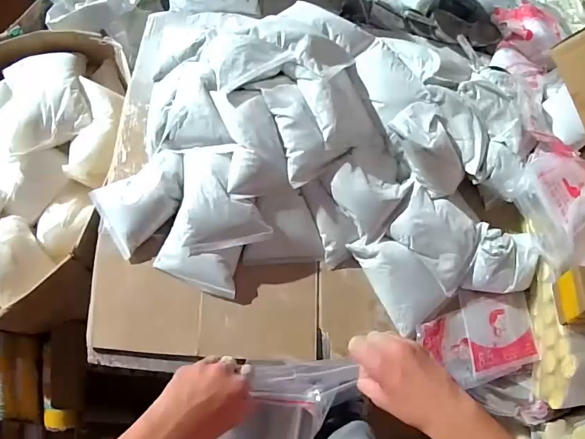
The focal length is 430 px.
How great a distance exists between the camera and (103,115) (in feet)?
3.35

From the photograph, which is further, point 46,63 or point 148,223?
point 46,63

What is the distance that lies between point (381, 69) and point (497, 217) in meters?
0.45

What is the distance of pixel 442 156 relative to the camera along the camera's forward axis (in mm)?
861

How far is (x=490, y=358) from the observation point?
2.846 ft

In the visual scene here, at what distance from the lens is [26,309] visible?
82.4 cm

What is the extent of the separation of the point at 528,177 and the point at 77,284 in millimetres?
1035

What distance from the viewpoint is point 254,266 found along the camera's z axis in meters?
0.85

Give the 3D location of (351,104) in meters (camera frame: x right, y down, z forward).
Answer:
(0.123, -0.244, 0.893)

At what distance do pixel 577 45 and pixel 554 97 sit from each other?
28.5 cm

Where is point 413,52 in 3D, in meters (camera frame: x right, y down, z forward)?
(0.293, -0.413, 0.978)

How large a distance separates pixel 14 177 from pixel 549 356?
1385 millimetres

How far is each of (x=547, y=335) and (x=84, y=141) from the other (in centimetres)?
121.0

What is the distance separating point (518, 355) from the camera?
86.8cm

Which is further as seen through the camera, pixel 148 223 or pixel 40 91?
pixel 40 91

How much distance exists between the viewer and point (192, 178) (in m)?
0.82

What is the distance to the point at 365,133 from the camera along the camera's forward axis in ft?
2.93

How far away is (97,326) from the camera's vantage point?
777 mm

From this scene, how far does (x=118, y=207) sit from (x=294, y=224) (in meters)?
0.35

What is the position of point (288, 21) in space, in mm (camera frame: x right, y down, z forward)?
(-8, -431, 874)
